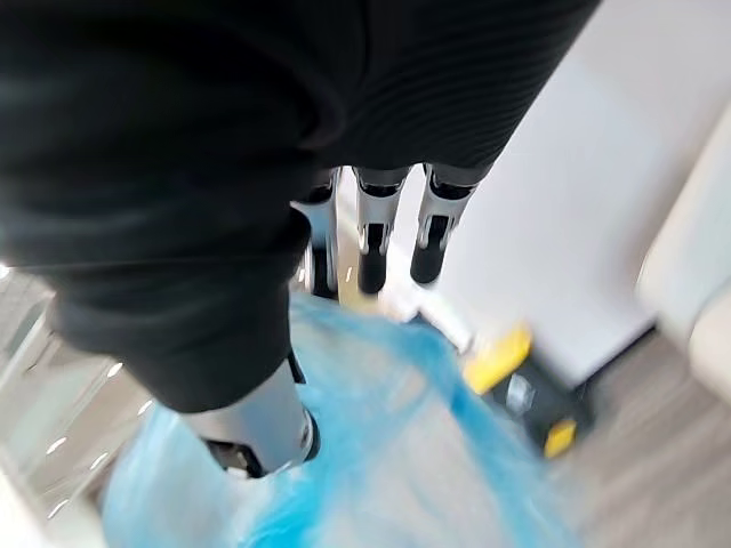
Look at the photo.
Comparing how far the spot at pixel 499,87 and the blue bag @ 390,457 are from the camera, the farther is the blue bag @ 390,457.
The z-distance from the camera to the spot at pixel 226,162 is 5.2 cm.
Measured from the camera, the spot at pixel 227,413 is 7.7 cm away.
Looking through the camera, the spot at pixel 213,401 is about 7.4 cm away.
Along the camera's viewing axis, the spot at pixel 264,345 is 7.2 cm out.
Between the spot at pixel 227,413 and the blue bag @ 390,457, the distance is 8.7 cm.
The camera sees the spot at pixel 243,444 at a depth of 8.4 cm.
